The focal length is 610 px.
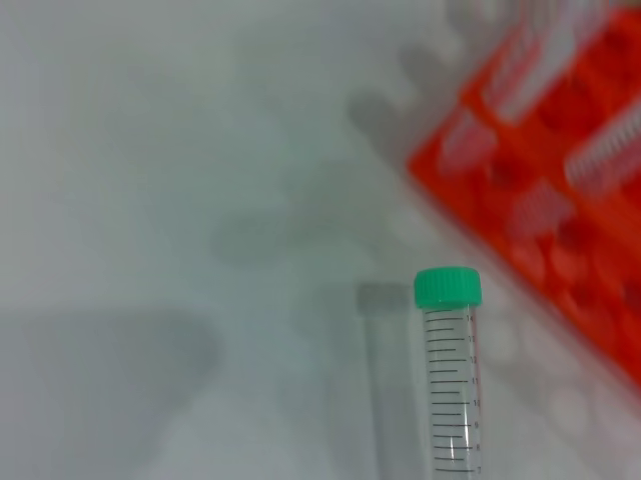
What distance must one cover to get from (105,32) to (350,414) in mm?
165

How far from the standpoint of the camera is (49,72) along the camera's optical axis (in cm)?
21.8

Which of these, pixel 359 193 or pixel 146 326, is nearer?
pixel 146 326

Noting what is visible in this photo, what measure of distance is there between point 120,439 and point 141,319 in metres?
0.04

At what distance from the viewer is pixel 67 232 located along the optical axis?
0.20 metres

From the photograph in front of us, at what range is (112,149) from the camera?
215 millimetres

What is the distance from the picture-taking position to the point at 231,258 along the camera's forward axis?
214 millimetres

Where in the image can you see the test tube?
(450,380)

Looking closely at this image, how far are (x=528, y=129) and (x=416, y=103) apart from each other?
0.07 metres

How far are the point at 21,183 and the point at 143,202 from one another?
0.127 ft

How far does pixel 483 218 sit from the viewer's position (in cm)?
23.8

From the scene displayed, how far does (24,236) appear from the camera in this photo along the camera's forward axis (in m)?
0.20

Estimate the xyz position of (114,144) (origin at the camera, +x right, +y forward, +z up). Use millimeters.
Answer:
(-70, 216, 35)

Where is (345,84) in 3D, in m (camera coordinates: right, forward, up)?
(0.013, 0.252, 0.065)

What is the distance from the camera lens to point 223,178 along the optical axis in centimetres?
22.3

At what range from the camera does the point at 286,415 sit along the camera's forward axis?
0.659 ft

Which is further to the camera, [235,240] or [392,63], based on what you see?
[392,63]
